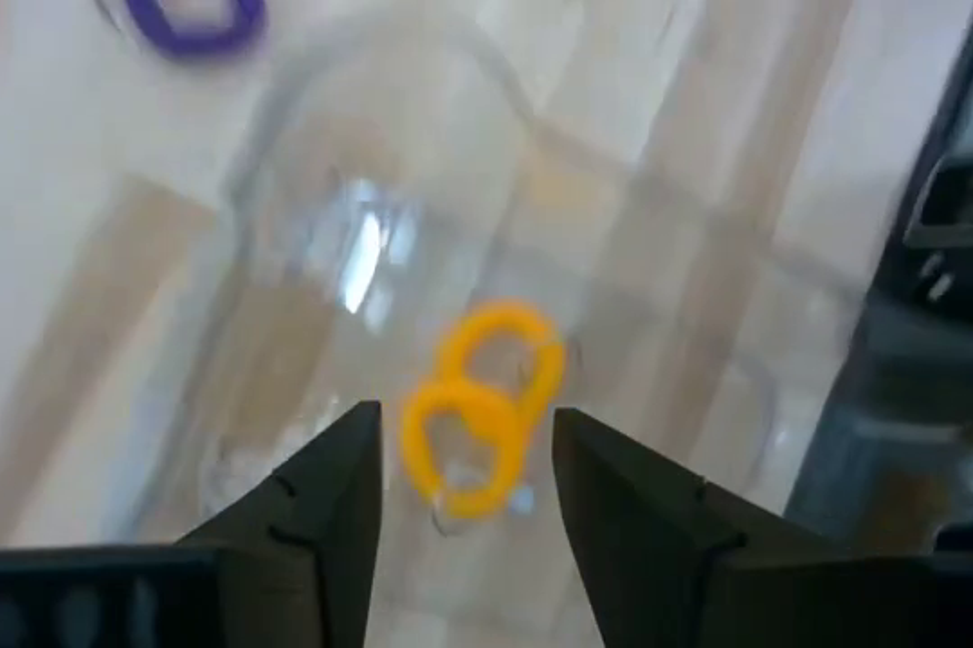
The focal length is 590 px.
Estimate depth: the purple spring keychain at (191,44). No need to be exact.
203 mm
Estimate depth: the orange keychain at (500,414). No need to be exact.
243 mm
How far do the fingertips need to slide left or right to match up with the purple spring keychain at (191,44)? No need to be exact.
92 mm left
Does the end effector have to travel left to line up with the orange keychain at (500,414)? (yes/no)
no
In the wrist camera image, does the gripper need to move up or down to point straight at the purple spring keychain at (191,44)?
up
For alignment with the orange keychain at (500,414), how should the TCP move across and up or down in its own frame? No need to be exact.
21 mm right; 61 mm down
